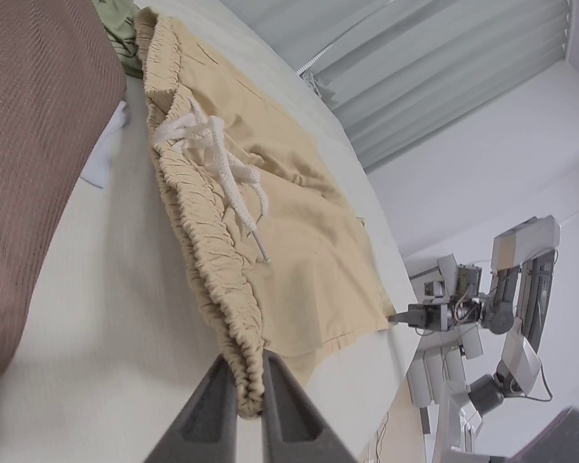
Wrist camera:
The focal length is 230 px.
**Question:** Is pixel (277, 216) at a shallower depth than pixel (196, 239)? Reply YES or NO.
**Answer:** NO

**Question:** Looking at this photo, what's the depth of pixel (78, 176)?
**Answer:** 0.092 m

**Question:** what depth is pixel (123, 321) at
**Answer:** 0.099 m

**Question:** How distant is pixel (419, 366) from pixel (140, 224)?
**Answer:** 2.642 m

